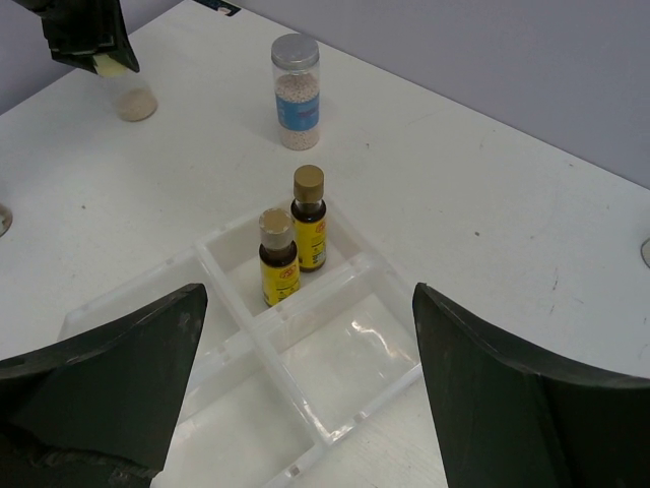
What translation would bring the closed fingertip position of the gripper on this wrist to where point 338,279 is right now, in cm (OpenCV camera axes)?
(2.0, 1.3, 25.3)

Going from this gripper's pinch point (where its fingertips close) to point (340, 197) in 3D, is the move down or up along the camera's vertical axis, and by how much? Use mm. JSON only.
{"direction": "up", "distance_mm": 89}

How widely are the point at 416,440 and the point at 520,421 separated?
0.372 m

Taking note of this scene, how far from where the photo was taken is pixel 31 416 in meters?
0.062

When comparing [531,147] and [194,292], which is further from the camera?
[531,147]

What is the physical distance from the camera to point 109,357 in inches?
3.31

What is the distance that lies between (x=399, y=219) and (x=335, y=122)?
200 mm

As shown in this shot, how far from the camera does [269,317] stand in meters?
0.376

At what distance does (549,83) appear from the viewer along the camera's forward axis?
551mm

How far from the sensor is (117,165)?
574 millimetres

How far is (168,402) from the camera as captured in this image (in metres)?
0.116

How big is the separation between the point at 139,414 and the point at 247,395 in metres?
0.339

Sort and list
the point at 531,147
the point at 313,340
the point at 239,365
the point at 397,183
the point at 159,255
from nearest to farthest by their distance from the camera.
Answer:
the point at 239,365 < the point at 313,340 < the point at 159,255 < the point at 397,183 < the point at 531,147

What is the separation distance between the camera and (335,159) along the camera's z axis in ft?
1.923

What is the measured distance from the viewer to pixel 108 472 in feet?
0.277

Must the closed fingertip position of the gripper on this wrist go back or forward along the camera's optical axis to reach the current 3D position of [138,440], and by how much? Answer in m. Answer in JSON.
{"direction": "back", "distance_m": 0.052}

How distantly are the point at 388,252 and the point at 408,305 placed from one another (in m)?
0.094

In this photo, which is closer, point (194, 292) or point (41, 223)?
point (194, 292)

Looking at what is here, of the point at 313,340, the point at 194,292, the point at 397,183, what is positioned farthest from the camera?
the point at 397,183

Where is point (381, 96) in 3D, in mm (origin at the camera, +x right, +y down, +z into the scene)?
(93, -255, 656)

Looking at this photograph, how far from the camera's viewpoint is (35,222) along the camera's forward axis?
52.4 centimetres

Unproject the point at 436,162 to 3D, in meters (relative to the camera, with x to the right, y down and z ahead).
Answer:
(0.163, -0.130, 0.586)

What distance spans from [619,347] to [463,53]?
44.9 cm

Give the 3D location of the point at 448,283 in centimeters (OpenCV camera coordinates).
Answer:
(15.1, 4.0, 48.9)

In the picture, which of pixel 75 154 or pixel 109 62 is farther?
pixel 75 154

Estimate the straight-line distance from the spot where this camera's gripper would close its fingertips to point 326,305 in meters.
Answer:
0.261
